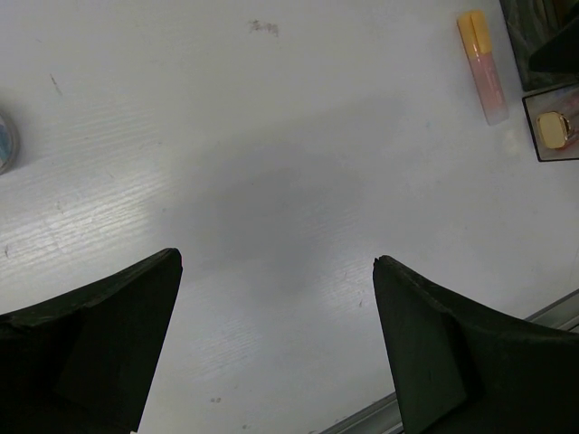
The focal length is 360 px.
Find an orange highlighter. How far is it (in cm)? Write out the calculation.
Location: (473, 26)
Endpoints: (472, 70), (494, 64)
Span in the image = √((494 - 472)² + (70 - 64)²) = 23 px
Physical span ≈ 2.2 cm
Distance = focal length · physical span / span in the image = 360 · 2.2 / 23 = 34.4 cm
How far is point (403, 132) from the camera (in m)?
0.36
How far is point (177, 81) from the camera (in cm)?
29.3
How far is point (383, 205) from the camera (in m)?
0.36
